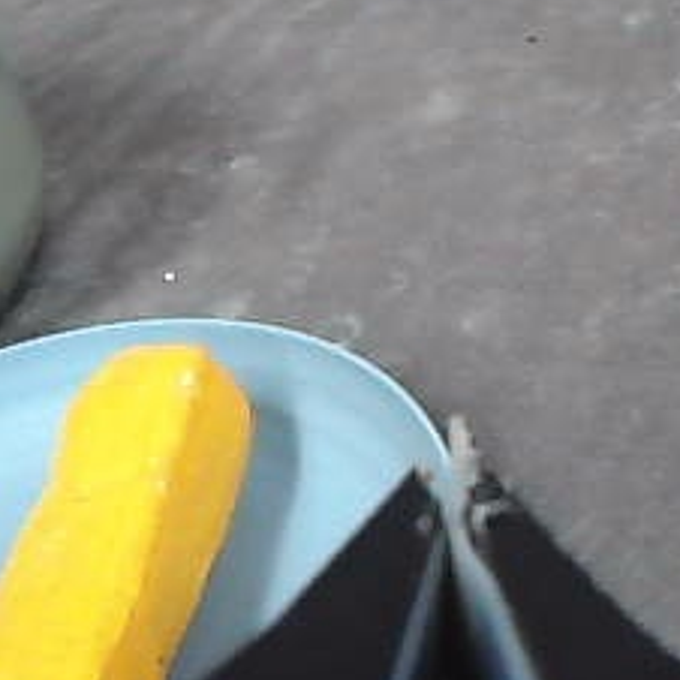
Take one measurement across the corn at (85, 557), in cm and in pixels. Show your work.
Real span ≈ 4.0 cm
Endpoints: (21, 530), (201, 607)
Span in the image = √((201 - 21)² + (607 - 530)²) = 196 px
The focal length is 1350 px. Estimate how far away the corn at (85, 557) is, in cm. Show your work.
Depth = focal length × real span / span in the image = 1350 × 4.0 / 196 = 27.6 cm
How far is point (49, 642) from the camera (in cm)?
25.0
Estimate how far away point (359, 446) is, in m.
0.320
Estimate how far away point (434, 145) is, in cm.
46.2
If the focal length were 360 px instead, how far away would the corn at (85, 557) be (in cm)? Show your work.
Depth = focal length × real span / span in the image = 360 × 4.0 / 196 = 7.3 cm
